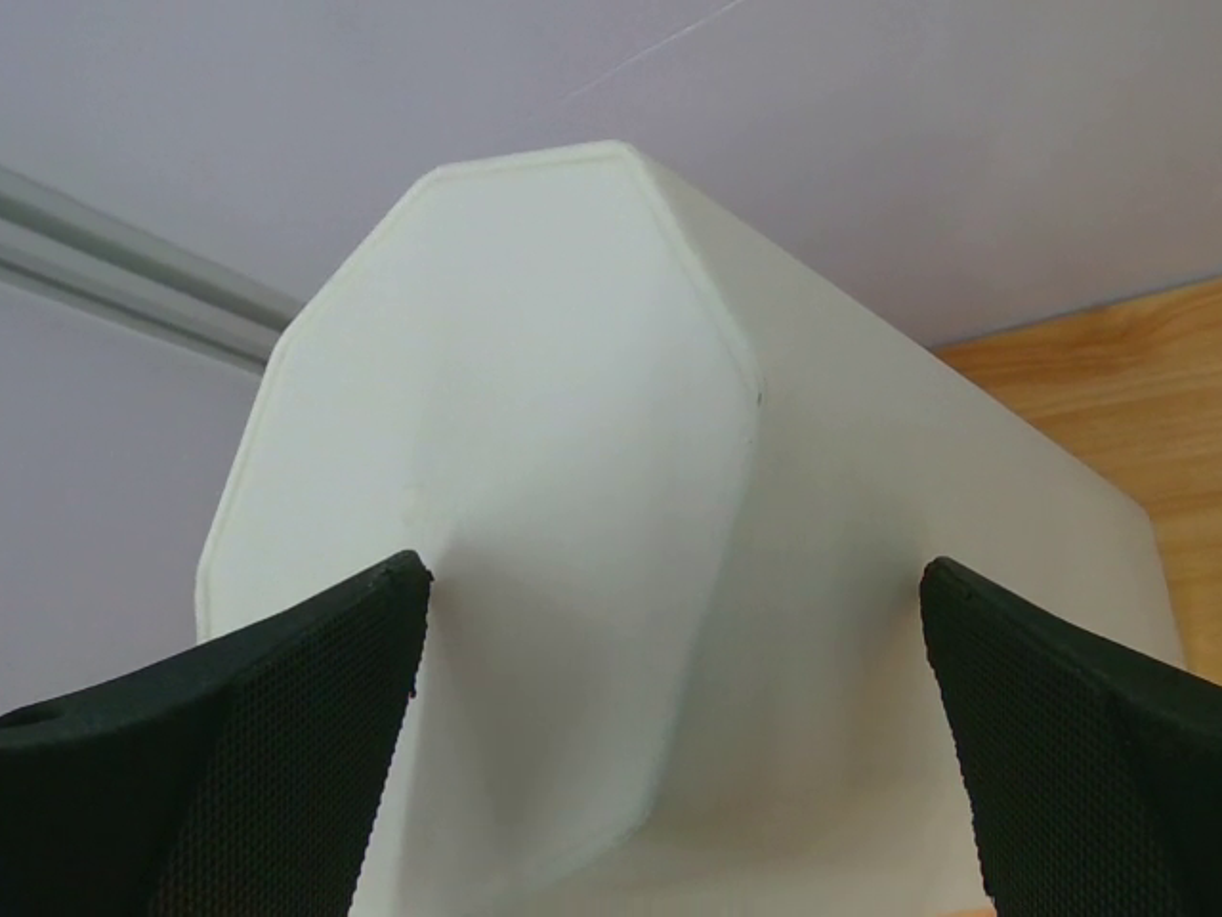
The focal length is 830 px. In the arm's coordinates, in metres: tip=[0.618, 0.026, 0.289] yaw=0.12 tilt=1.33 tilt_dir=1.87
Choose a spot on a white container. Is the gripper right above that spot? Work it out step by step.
White container: pixel (585, 402)
Spot straight below the gripper: (671, 569)
Error right in the picture ~ 0.009 m (measured in the arm's xy plane; from this camera angle, the point appears left of the landing spot)
Error up in the picture ~ 0.017 m
Picture right, in the arm's axes = (cos(yaw), sin(yaw)) = (cos(0.12), sin(0.12)) = (0.993, 0.120)
Picture up, in the arm's axes = (-sin(yaw), cos(yaw)) = (-0.120, 0.993)
Move = error right * picture right + error up * picture up = 0.009 * (0.993, 0.120) + 0.017 * (-0.120, 0.993) = (0.007, 0.018) m
Target = tip + move = (0.618, 0.026) + (0.007, 0.018) = (0.625, 0.044) m
Length of the move = sqrt(0.007**2 + 0.018**2) = 0.019 m
Lined up (within 0.02 m)? 0.019 < 0.02, so yes
